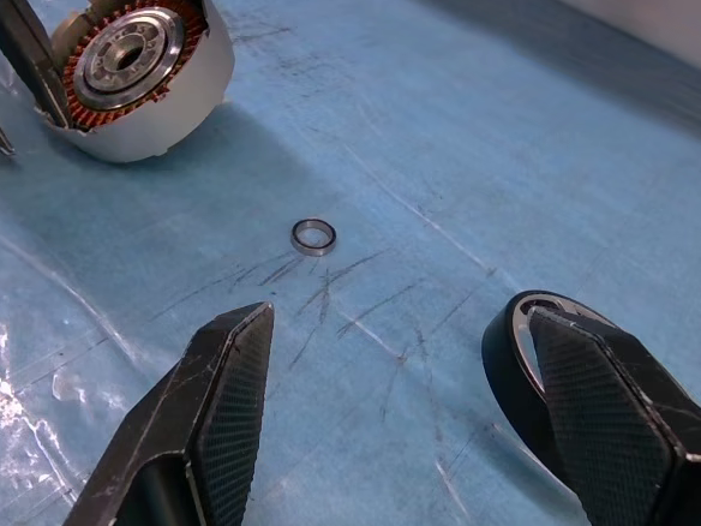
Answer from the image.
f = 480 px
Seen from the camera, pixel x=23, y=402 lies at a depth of 14 cm.
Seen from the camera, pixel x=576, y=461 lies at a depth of 8 cm.
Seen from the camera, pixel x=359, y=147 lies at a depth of 27 cm.
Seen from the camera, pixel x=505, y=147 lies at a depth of 30 cm.
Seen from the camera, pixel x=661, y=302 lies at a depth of 23 cm.
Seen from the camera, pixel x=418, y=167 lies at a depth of 26 cm.
